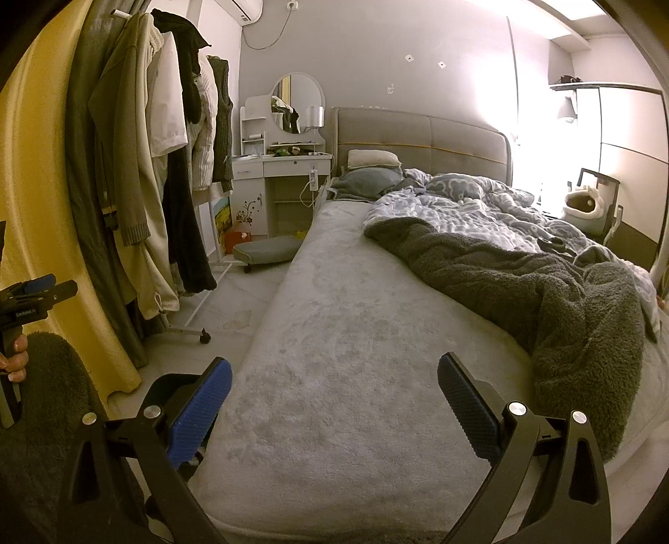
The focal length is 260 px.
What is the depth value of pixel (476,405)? Around 7 cm
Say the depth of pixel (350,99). Around 164 cm
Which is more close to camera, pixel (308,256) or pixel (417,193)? Pixel (308,256)
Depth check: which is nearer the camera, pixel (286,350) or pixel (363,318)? Pixel (286,350)
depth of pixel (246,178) Around 167 cm
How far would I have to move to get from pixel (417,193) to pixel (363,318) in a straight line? Around 118 cm
